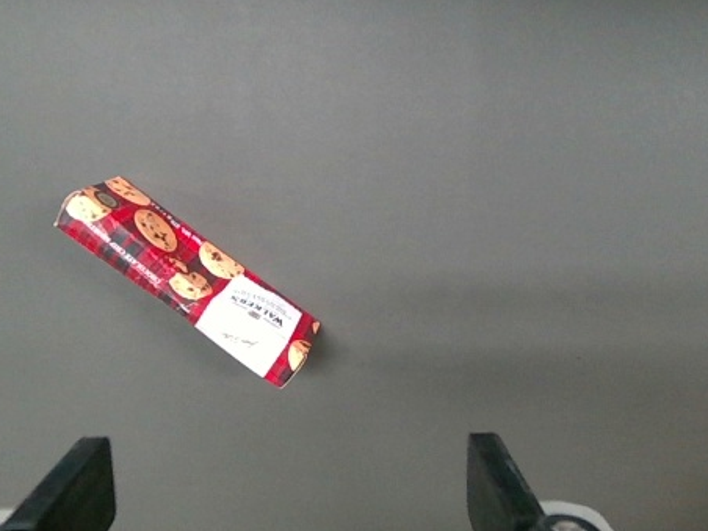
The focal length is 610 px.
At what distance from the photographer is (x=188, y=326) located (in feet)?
1.850

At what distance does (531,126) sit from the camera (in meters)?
0.534

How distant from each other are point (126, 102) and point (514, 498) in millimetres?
502

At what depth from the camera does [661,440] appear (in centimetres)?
60.3

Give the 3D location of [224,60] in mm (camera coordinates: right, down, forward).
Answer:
(-112, -178, 516)

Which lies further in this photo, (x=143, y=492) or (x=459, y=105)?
(x=143, y=492)

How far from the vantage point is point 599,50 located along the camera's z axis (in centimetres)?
52.3

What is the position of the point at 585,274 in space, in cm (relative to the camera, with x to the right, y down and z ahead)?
(21.1, 0.8, 56.5)

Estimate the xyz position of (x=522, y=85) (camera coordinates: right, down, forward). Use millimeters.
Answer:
(146, -157, 527)

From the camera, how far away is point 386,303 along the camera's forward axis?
564mm

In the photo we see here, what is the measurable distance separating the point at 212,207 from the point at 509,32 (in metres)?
0.301

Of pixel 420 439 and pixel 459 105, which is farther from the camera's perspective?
pixel 420 439

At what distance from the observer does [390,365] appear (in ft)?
1.896

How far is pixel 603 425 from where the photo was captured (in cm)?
59.8

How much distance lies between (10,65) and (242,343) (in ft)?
1.039

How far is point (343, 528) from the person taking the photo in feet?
2.027

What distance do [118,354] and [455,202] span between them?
0.342 m

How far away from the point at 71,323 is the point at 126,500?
0.662ft

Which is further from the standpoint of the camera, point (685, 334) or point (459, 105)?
point (685, 334)

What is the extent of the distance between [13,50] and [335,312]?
366 millimetres

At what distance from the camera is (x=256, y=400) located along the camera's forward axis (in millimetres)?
580
